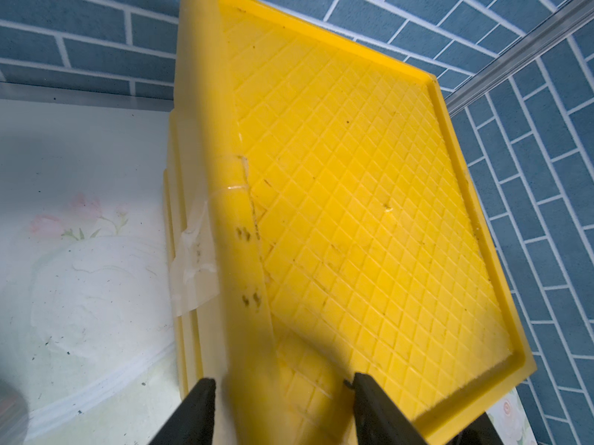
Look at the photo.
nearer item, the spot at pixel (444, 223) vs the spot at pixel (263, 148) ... the spot at pixel (263, 148)
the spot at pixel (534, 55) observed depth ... 50.9 centimeters
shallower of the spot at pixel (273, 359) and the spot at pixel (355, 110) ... the spot at pixel (273, 359)
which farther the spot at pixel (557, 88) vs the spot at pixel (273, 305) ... the spot at pixel (557, 88)
